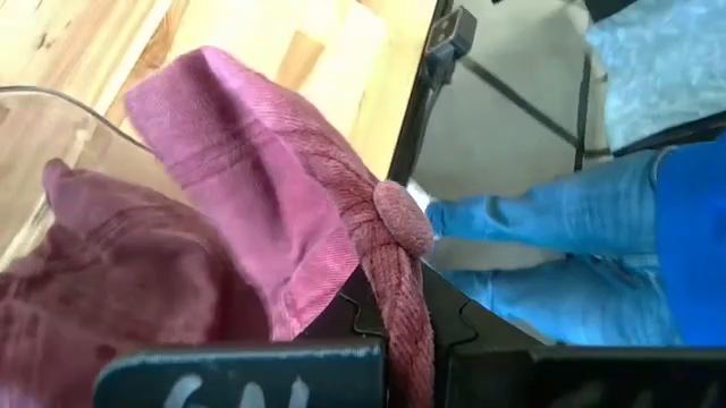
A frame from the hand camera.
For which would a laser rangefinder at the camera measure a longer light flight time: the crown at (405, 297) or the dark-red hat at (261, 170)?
the dark-red hat
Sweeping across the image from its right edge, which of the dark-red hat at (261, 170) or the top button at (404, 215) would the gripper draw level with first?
the top button
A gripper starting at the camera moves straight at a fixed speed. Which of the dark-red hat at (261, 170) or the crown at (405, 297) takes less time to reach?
the crown
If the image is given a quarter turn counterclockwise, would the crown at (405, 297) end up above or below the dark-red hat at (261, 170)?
above
